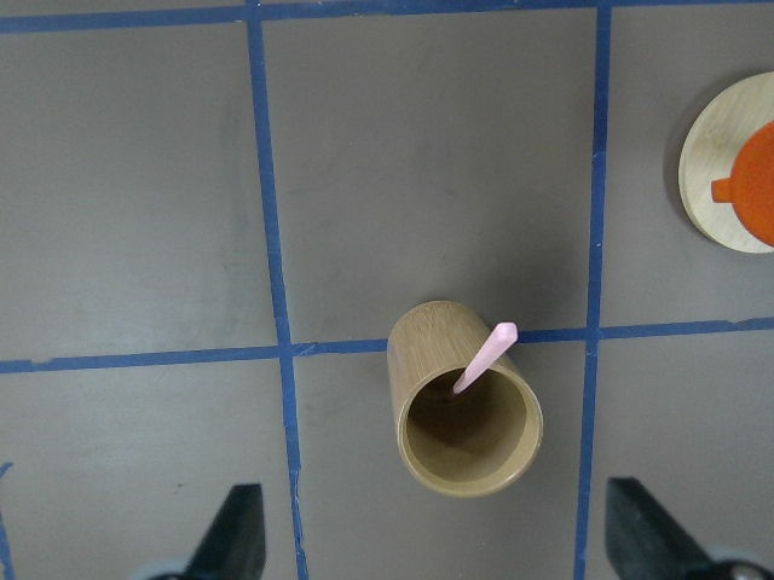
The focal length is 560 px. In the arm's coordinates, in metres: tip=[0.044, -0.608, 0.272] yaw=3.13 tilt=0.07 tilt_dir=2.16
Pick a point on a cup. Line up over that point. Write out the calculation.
Cup: pixel (472, 441)
Spot straight below the gripper: (391, 307)
Error right in the image ≈ 0.047 m
Error up in the image ≈ -0.076 m
Image right, in the arm's axes = (cos(yaw), sin(yaw)) = (cos(3.13), sin(3.13)) = (-1.000, 0.012)
Image up, in the arm's axes = (-sin(yaw), cos(yaw)) = (-0.012, -1.000)
Move = error right × image right + error up × image up = 0.047 × (-1.000, 0.012) + (-0.076) × (-0.012, -1.000) = (-0.046, 0.077) m
Target = tip + move = (0.044, -0.608) + (-0.046, 0.077) = (-0.002, -0.531) m
Length of the move = √((-0.046)² + 0.077²) = 0.090 m
Lined up already (within 0.02 m)? 0.090 ≥ 0.02, so no
